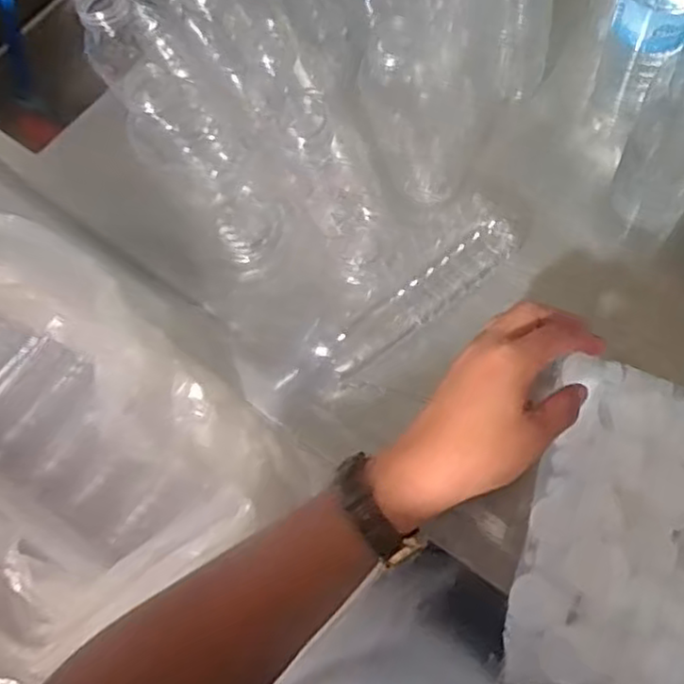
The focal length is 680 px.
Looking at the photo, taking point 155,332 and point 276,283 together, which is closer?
point 155,332

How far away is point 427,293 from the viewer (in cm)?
54.9

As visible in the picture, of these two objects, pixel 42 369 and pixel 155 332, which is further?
pixel 42 369

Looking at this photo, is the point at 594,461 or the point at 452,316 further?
the point at 452,316

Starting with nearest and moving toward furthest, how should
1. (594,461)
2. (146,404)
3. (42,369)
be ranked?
(594,461)
(146,404)
(42,369)

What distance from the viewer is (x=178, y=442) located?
53.8 centimetres

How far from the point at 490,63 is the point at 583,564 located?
0.394 m

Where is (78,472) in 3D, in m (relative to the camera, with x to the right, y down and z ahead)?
(-0.306, 0.145, 0.973)

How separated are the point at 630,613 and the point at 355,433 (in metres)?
0.232

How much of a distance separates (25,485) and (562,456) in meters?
0.701

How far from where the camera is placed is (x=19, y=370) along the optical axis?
3.058 feet

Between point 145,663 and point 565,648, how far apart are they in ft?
0.779

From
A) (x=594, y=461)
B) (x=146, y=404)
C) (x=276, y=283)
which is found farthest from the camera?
(x=276, y=283)

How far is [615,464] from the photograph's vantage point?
1.471 ft

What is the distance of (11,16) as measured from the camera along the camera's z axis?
41.52 inches

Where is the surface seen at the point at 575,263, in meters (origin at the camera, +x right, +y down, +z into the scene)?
(0.192, -0.063, 0.533)

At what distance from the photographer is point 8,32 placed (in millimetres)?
1096

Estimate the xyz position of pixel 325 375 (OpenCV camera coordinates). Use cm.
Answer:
(-0.6, 2.1, 54.7)

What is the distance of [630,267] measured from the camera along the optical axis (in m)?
0.547

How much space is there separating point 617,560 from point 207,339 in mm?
372

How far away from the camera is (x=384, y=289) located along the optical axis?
0.566 metres

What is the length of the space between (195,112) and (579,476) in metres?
0.390

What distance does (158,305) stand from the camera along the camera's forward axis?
0.607 meters
